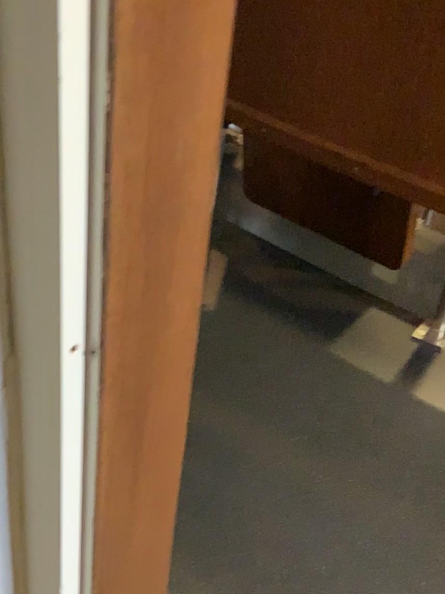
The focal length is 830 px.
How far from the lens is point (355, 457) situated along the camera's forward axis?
1255mm

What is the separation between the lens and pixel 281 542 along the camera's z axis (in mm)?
1099

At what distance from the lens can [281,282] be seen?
1.65 meters

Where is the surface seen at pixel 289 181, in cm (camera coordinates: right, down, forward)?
(14, -24, 172)

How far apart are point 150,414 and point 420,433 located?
745 millimetres

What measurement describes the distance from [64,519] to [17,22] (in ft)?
1.32

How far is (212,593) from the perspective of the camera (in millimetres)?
1020

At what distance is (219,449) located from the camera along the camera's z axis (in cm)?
122

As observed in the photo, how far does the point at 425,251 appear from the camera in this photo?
2446mm

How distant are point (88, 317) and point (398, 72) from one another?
93 cm

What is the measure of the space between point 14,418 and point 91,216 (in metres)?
0.19

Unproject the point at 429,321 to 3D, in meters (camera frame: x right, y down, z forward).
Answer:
(0.40, 0.05, 1.61)

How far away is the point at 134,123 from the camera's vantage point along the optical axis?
0.49 metres

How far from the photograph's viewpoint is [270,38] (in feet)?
4.82

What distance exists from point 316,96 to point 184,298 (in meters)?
0.92

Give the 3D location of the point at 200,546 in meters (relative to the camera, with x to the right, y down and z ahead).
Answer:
(-0.03, 0.32, 1.07)

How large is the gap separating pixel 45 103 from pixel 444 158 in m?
1.01

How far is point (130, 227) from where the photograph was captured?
0.53 m
